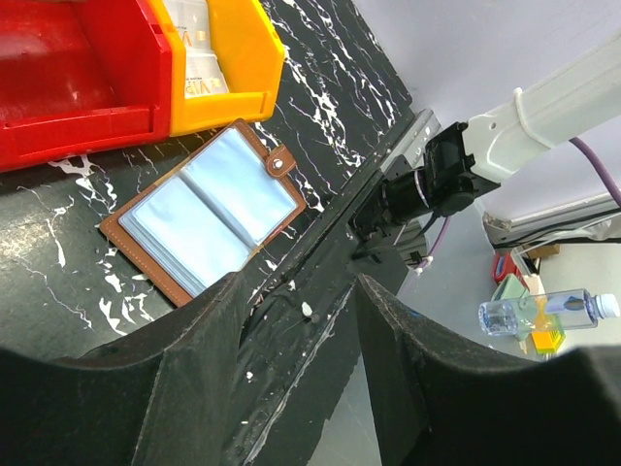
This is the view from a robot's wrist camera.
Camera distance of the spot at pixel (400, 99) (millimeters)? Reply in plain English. That's 660 mm.
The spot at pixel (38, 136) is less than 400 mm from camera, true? yes
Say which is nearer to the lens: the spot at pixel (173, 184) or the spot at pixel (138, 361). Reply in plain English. The spot at pixel (138, 361) is closer to the camera.
